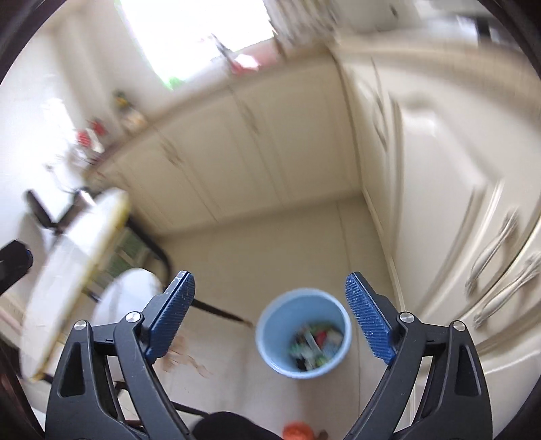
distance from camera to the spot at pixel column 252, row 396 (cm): 57
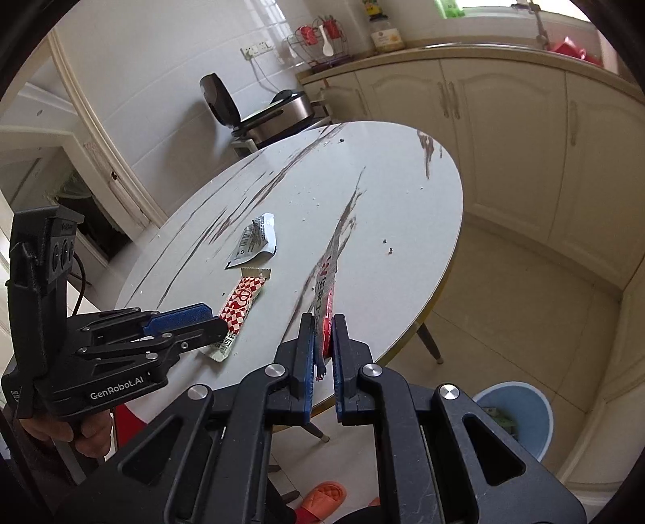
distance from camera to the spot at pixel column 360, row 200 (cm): 23
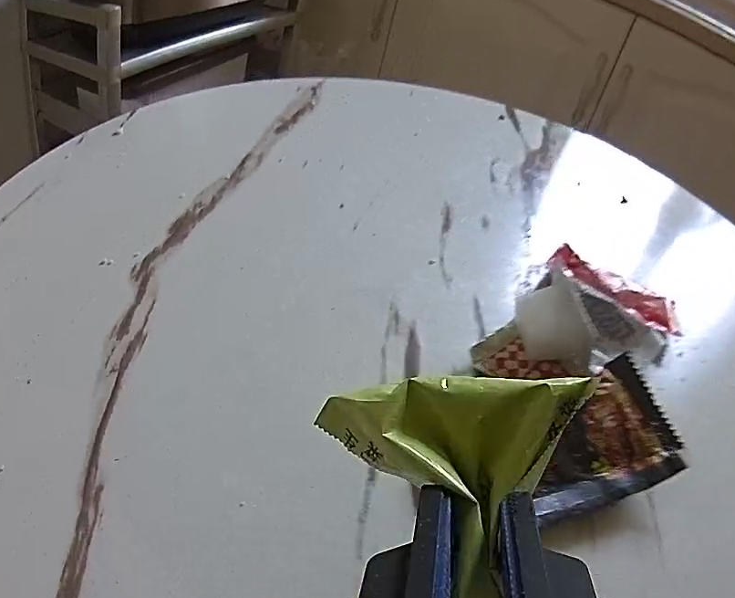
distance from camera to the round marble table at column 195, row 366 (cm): 22
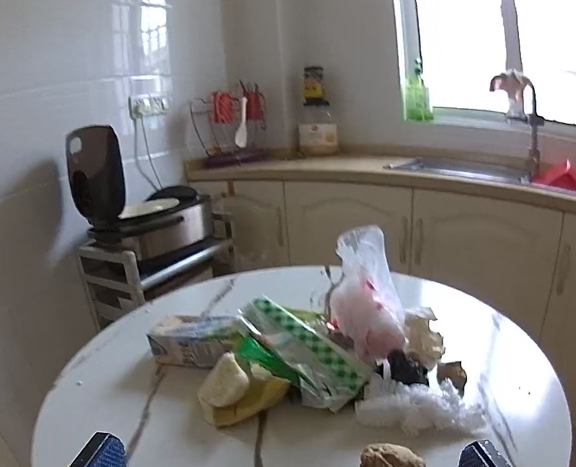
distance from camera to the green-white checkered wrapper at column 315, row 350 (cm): 34
